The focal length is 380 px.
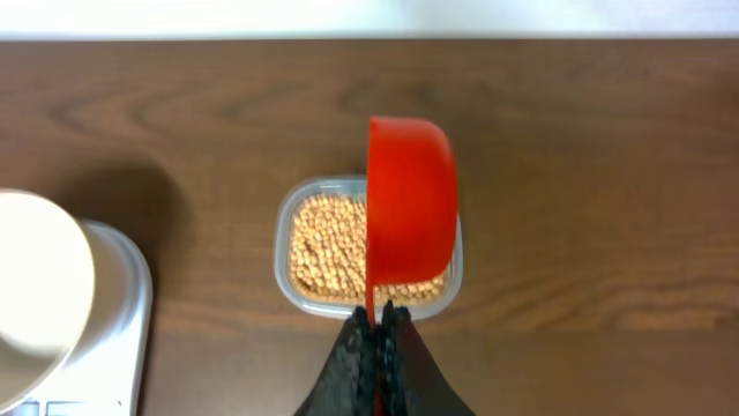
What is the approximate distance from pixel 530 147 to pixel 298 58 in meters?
0.296

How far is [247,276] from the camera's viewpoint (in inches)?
15.15

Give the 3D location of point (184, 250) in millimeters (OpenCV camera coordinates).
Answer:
(-190, 46, 391)

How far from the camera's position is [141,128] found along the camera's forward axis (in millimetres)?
427

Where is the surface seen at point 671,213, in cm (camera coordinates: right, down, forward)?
(34.1, 0.8, 41.4)

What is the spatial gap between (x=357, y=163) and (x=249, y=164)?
120mm

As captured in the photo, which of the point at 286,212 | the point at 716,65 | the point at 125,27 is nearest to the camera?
the point at 286,212

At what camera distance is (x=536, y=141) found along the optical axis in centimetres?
43.3

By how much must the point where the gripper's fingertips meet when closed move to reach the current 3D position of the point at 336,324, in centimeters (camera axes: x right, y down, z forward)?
(-2.9, 8.3, 27.9)

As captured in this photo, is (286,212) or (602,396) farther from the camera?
(602,396)

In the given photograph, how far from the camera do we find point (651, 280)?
38.9cm

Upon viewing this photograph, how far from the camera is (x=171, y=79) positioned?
1.463ft

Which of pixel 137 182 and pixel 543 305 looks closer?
pixel 543 305

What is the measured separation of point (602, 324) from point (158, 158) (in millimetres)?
503

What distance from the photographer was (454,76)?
1.496 ft

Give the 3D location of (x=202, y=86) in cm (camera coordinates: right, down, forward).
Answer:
(-19.4, -14.3, 44.4)

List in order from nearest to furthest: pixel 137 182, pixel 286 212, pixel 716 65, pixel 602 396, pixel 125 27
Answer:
pixel 286 212 < pixel 602 396 < pixel 137 182 < pixel 125 27 < pixel 716 65

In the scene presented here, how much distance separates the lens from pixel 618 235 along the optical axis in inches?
15.87

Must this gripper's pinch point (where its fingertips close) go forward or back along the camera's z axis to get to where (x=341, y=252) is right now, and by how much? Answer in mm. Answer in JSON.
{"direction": "forward", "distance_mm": 243}

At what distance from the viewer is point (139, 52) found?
1.493 ft

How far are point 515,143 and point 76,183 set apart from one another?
49.4 cm

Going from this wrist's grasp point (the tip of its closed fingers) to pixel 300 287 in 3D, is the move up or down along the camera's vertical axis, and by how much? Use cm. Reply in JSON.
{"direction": "down", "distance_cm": 3.5}

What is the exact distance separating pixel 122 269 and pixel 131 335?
63 millimetres

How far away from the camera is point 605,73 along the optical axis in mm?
467

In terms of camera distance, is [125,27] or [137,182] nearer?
[137,182]

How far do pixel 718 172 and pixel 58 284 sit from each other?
70.6 cm

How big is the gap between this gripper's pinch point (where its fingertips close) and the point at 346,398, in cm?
3.3
